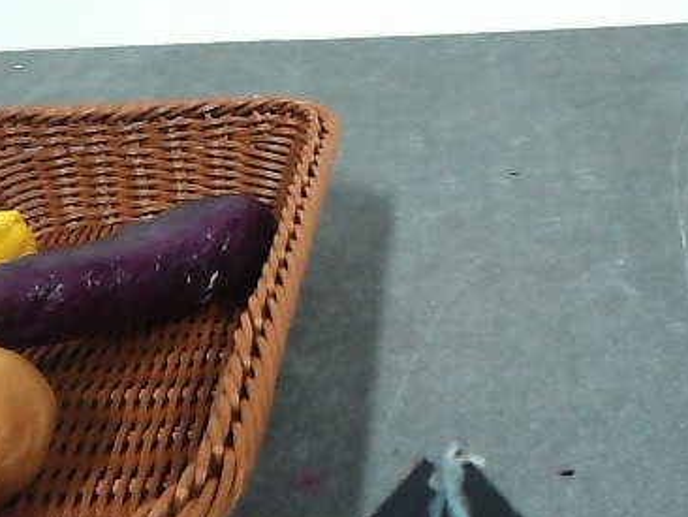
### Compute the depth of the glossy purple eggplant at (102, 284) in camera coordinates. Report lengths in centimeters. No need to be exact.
Roughly 31 cm from the viewpoint.

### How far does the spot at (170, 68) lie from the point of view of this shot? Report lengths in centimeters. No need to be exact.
That's 71 cm.

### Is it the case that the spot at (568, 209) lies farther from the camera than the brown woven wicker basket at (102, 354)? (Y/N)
Y.

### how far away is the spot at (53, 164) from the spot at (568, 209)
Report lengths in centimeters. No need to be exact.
I get 26 cm.

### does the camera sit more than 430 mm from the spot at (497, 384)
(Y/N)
N.

